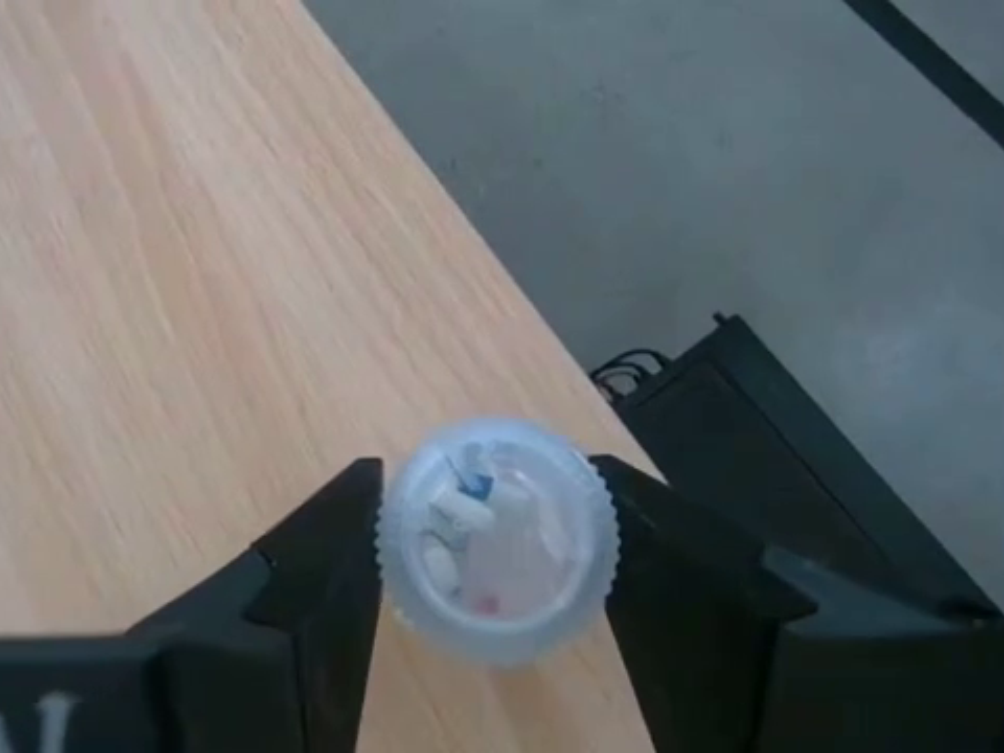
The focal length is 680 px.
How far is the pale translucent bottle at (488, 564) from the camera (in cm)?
8.8
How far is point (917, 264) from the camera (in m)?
1.06
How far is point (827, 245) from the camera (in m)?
1.07
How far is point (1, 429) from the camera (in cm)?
16.5
